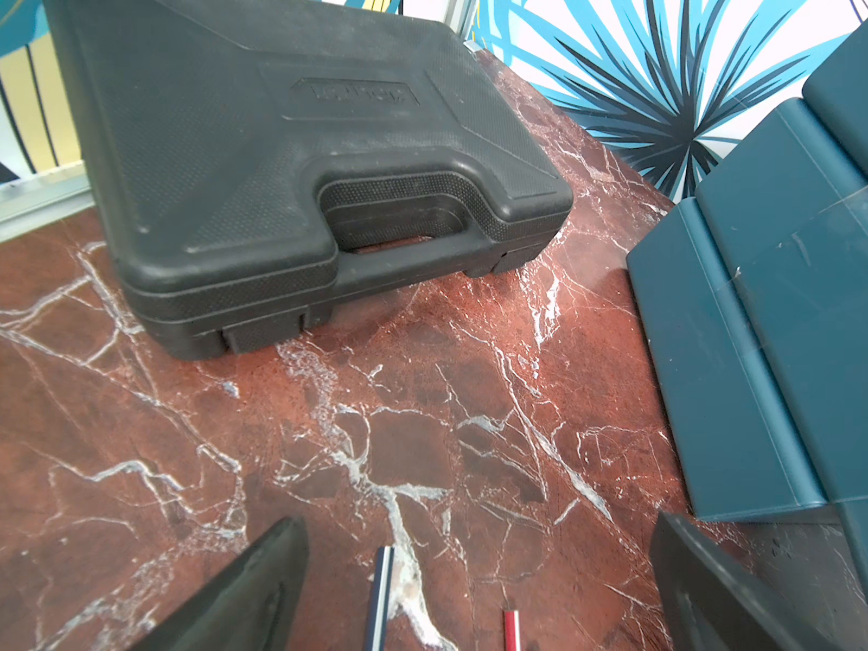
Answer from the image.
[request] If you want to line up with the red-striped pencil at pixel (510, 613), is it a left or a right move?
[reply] right
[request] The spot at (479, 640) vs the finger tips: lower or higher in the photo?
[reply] lower
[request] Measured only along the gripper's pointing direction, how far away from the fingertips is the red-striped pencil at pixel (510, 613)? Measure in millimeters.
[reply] approx. 29 mm
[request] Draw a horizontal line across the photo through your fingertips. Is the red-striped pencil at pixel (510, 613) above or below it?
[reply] below
